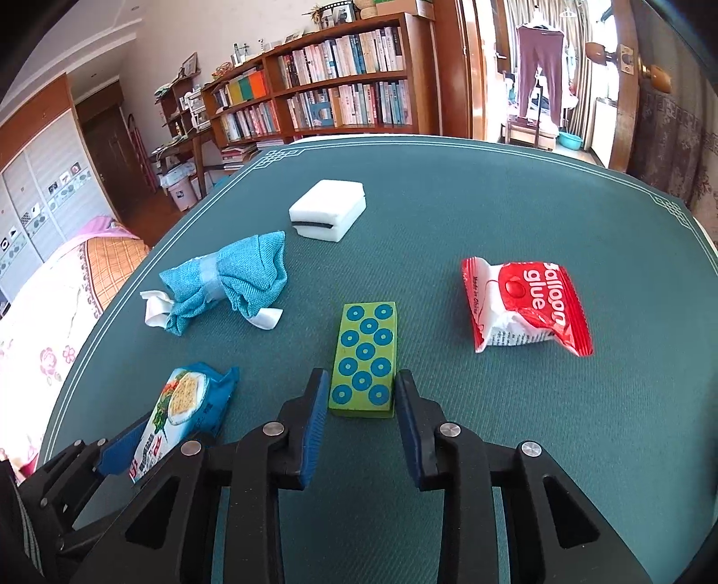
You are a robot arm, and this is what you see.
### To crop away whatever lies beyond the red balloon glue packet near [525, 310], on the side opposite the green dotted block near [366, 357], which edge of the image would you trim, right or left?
Right

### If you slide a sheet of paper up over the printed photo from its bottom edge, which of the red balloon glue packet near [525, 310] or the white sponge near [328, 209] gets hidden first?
The red balloon glue packet

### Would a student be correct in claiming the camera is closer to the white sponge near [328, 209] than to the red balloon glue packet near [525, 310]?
No

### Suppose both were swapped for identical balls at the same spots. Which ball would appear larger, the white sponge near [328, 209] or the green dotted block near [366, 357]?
The green dotted block

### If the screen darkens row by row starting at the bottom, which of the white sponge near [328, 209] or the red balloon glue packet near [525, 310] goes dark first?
The red balloon glue packet

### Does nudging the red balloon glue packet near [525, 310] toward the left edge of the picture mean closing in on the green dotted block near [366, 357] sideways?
Yes

